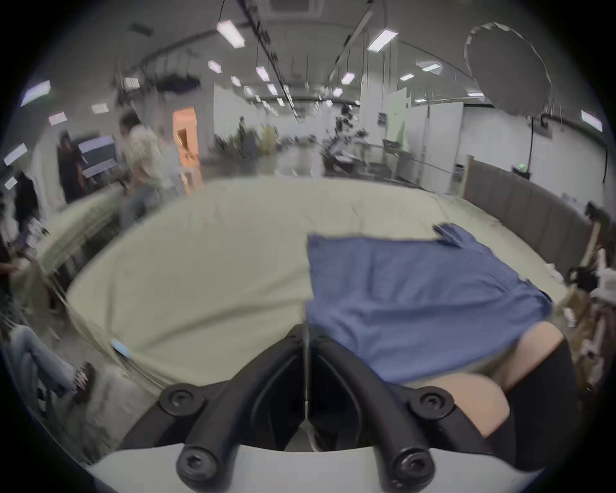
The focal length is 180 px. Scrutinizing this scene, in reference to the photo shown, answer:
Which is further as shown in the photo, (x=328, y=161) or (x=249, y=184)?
(x=328, y=161)

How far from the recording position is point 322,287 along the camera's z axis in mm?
325

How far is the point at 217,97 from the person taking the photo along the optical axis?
4.75m

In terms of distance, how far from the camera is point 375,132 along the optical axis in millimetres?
4991

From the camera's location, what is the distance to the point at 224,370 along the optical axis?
189 millimetres

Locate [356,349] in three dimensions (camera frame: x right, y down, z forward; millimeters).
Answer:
(69, 144, 226)

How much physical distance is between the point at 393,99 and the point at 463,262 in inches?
184.93

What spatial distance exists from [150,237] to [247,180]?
2.365 ft

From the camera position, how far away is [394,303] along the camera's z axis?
0.939ft

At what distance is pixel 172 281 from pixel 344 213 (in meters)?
0.56

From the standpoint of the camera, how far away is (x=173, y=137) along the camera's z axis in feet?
17.20

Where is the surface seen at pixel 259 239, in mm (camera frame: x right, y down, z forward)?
(-129, -21, 470)

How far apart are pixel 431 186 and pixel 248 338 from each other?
3687 millimetres

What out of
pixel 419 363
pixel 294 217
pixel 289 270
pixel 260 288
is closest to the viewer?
pixel 419 363

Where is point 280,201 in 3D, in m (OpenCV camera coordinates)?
(-0.113, -0.191, 0.732)

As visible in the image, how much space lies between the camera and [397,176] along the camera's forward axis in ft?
13.32

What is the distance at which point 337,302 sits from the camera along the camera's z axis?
0.963 ft

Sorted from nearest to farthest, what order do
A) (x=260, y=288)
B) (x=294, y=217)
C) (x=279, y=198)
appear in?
(x=260, y=288) < (x=294, y=217) < (x=279, y=198)

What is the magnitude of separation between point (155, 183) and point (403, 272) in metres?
1.77

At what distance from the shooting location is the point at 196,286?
1.025ft

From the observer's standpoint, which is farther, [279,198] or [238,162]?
[238,162]

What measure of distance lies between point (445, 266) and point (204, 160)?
7.69 meters

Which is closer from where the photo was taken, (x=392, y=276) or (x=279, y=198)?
(x=392, y=276)
